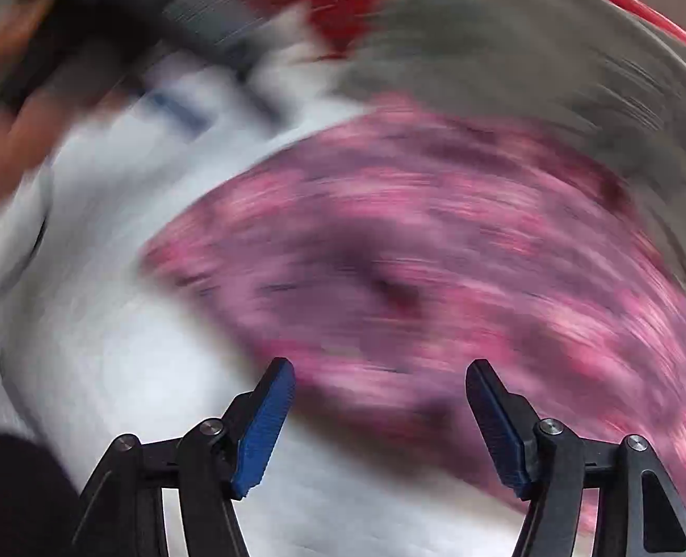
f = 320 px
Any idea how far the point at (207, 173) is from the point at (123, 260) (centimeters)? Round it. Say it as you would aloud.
Nine centimetres.
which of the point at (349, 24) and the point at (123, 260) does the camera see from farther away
The point at (349, 24).
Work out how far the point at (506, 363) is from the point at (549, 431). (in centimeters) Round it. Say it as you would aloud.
Six centimetres.
